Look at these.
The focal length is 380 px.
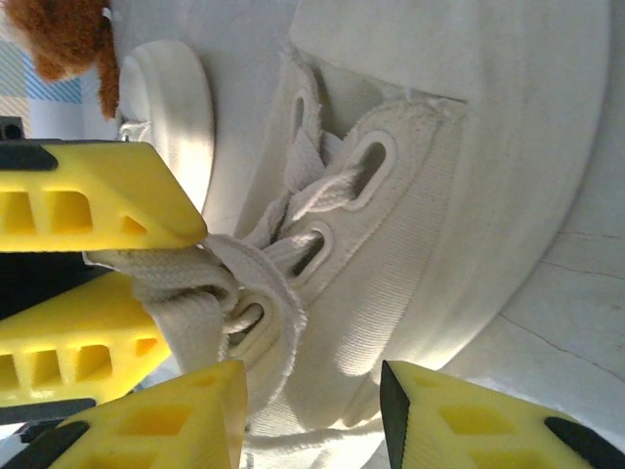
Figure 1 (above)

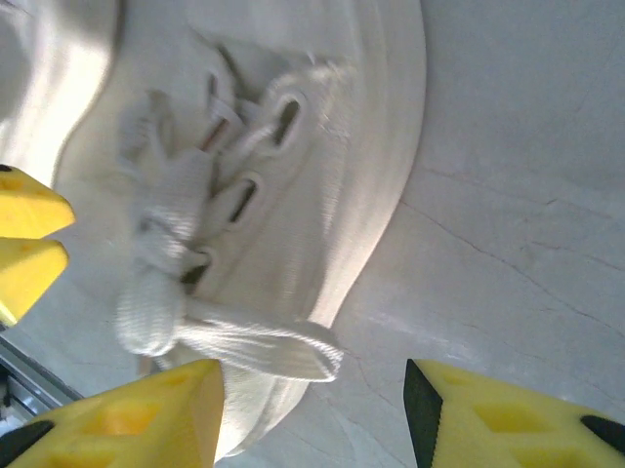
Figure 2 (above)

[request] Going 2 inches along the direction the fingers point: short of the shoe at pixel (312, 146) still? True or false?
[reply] true
